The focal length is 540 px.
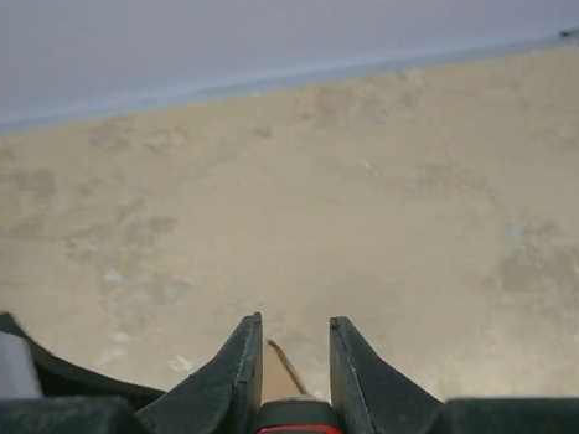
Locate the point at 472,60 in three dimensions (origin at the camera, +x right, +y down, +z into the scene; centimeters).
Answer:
(23.0, -19.6, 66.6)

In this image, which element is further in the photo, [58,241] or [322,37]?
[322,37]

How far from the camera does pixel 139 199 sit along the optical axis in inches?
24.41

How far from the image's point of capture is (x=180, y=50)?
67.8 cm

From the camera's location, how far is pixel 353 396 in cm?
8.5

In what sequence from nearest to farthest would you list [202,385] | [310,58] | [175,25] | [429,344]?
[202,385]
[429,344]
[175,25]
[310,58]

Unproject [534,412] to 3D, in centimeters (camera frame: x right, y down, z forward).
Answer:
(1.6, 1.3, 3.4)

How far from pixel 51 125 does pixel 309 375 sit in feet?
1.580

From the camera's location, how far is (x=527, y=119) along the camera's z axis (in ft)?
1.967

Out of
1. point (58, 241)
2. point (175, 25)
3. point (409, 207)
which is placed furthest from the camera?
point (175, 25)

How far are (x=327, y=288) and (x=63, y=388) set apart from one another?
0.960ft

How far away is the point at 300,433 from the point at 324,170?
525mm

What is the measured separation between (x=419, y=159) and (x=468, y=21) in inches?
8.33

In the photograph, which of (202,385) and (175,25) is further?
(175,25)

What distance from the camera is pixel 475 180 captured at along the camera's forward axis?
56.5 centimetres

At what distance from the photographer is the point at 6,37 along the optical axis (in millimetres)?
649

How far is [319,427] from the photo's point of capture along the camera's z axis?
89 mm

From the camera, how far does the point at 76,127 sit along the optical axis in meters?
0.704

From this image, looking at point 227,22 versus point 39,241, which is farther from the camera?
point 227,22

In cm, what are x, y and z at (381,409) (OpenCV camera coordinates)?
(1.4, 2.9, 7.9)

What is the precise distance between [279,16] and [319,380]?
422 millimetres

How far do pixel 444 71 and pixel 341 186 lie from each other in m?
0.214

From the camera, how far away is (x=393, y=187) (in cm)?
57.6
